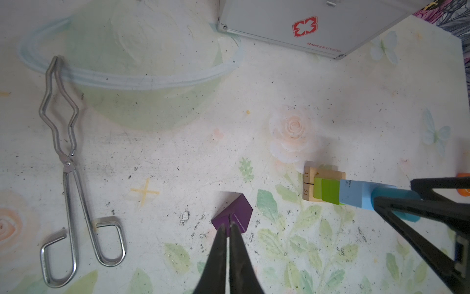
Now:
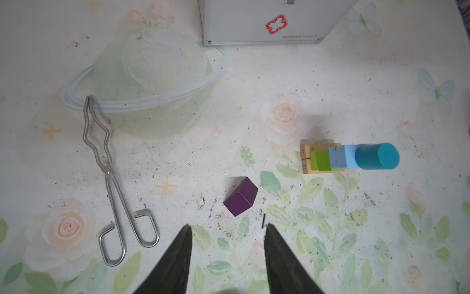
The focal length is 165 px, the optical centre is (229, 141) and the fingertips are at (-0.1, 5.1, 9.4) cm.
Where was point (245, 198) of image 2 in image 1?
[237, 218]
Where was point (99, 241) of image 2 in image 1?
[41, 252]
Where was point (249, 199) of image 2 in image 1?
[241, 221]
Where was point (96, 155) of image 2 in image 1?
[55, 137]
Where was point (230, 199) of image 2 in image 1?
[219, 218]
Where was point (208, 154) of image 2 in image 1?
[202, 160]
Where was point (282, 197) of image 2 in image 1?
[277, 222]
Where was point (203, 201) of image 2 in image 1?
[187, 215]
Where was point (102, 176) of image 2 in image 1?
[59, 165]
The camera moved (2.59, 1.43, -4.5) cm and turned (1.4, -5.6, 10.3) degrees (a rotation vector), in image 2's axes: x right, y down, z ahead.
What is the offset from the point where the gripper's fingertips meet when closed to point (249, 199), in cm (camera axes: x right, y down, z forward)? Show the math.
Match in image 1: (241, 221)
Lens distortion: small
With the camera's turn undone = (241, 221) rotated by (-1.4, 5.6, -10.3) degrees = (273, 222)
Shift in x = 273 - 249 = 24 px
Pixels from centre = 273 - 229 = 44 px
Depth = (focal length * move right - pixels from centre * move ahead) / shift = (165 * 2.59 - 44 * (-4.5)) / 24 = (427.35 - (-198)) / 24 = 625.35 / 24 = 26.1 cm
Right of the camera ≈ 3.2 cm
Down from the camera ≈ 8.6 cm
From the fingertips = (right, down, depth) - fingertips = (3.2, 8.6, 26.1) - (-0.1, 5.1, 9.4) = (3.3, 3.5, 16.7) cm
If I closed now, would that point be between the fingertips? no
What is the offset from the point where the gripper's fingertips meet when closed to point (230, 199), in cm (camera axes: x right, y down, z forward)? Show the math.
Match in image 1: (219, 218)
Lens distortion: small
With the camera's turn undone = (219, 218) rotated by (-1.4, 5.6, -10.3) degrees = (250, 222)
Shift in y = 222 - 199 = 23 px
Pixels from centre = 222 - 141 = 81 px
Depth = (focal length * move down - pixels from centre * move ahead) / shift = (165 * 1.43 - 81 * (-4.5)) / 23 = (235.95 - (-364.5)) / 23 = 600.45 / 23 = 26.1 cm
Right of the camera ≈ 0.2 cm
Down from the camera ≈ 8.6 cm
From the fingertips = (right, down, depth) - fingertips = (0.2, 8.6, 26.1) - (-0.1, 5.1, 9.4) = (0.3, 3.5, 16.7) cm
If I closed now, would that point be between the fingertips? no
